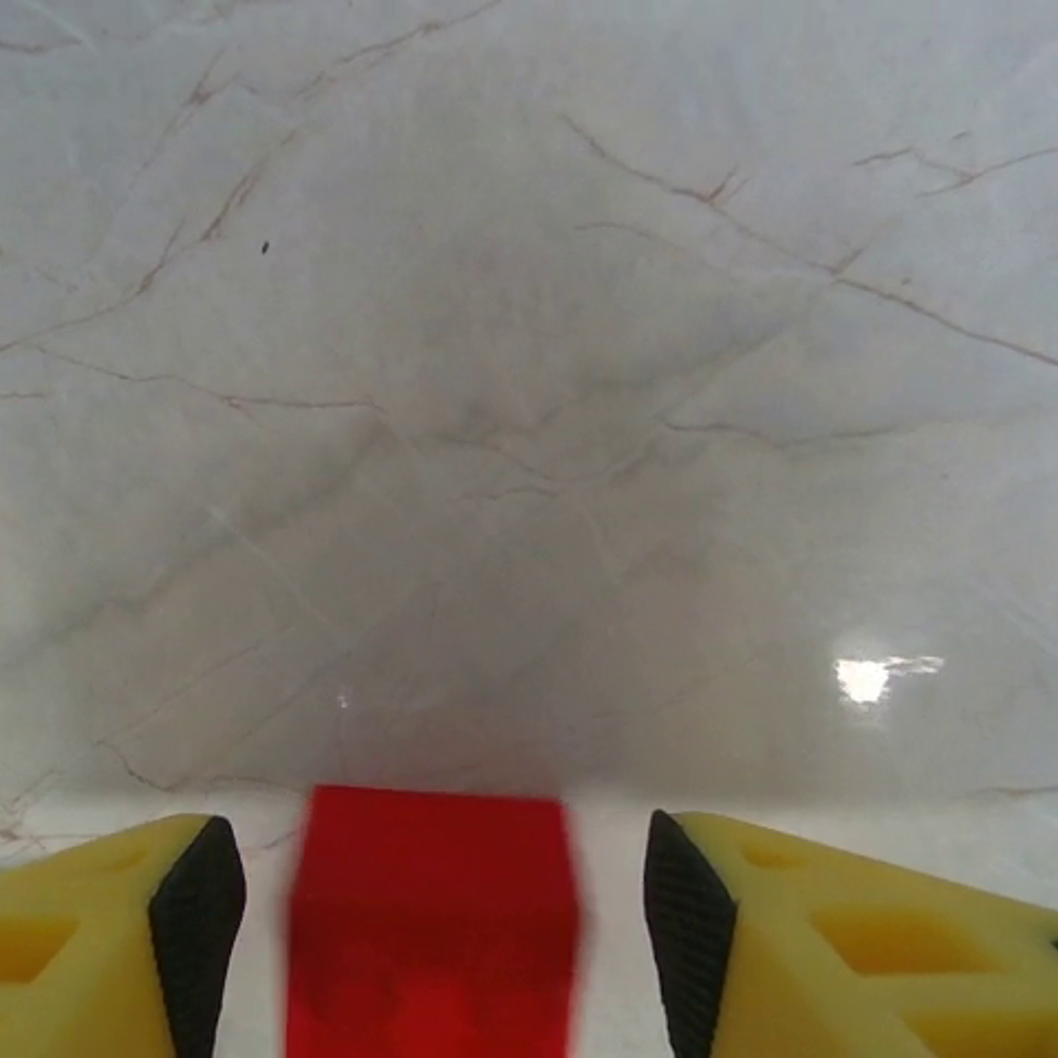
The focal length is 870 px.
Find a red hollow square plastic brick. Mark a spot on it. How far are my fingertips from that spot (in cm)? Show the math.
Where the fingertips would meet: pixel (439, 859), depth: about 9.3 cm
Red hollow square plastic brick: pixel (433, 902), depth: about 8.6 cm
Forward = object depth - fingertip depth = 8.6 - 9.3 = -0.7 cm
Right of the fingertips: about -0.1 cm
Down from the fingertips: about 0.2 cm
Distance = sqrt(forward^2 + right^2 + down^2) = sqrt((-0.7)^2 + (-0.1)^2 + 0.2^2) = 0.7 cm
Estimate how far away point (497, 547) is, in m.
0.09
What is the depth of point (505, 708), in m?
0.10
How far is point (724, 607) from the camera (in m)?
0.10
